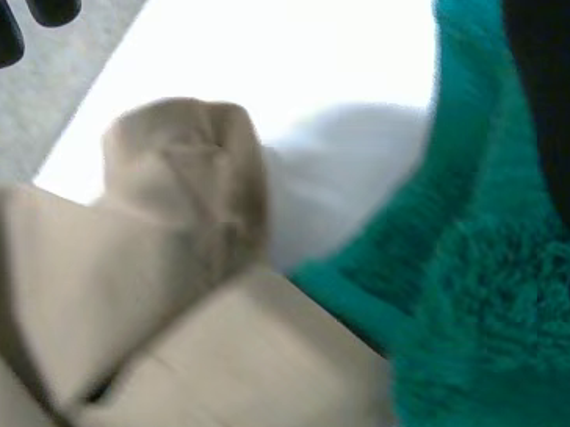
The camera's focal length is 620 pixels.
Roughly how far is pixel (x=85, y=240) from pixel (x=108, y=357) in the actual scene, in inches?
Just about 1.4 inches.
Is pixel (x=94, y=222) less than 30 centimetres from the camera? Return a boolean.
true
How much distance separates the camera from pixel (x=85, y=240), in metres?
Maybe 0.152 metres.
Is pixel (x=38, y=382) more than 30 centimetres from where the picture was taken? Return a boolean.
false
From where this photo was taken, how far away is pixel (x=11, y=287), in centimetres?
Roughly 14.0 centimetres.
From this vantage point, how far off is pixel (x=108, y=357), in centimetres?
Around 13.1 centimetres.
